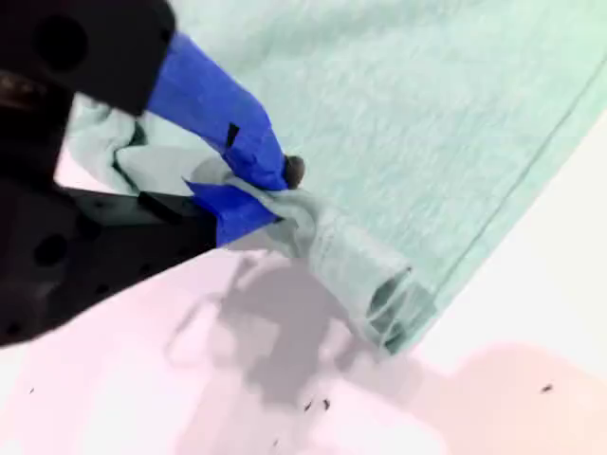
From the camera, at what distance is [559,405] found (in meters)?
0.075

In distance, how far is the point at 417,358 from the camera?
0.092 metres

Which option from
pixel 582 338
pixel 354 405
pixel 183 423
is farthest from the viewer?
pixel 183 423

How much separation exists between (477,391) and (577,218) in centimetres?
4.3

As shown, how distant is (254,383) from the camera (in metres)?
0.123

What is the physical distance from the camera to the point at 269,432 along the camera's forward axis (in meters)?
0.118

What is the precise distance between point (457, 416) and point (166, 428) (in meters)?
0.116

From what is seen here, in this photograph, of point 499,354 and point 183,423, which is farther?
point 183,423

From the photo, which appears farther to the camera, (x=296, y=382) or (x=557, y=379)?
(x=296, y=382)

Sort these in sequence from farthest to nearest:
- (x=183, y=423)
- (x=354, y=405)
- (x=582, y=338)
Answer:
(x=183, y=423), (x=354, y=405), (x=582, y=338)

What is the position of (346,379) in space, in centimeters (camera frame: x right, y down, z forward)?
(1.1, 4.1, 10.3)

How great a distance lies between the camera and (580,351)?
0.242ft

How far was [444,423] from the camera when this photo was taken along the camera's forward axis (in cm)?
8.7

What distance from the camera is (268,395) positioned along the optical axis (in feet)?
0.390

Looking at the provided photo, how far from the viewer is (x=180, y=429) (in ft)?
0.471

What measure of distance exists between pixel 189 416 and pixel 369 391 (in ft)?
0.260

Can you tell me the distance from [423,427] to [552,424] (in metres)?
0.027

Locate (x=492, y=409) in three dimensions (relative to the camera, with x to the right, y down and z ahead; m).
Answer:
(0.041, 0.039, 0.082)

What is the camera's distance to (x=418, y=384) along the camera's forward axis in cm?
9.1

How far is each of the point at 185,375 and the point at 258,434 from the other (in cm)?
4.0

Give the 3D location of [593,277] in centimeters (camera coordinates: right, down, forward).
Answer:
(5.7, 0.9, 7.3)

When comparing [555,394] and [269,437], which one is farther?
[269,437]
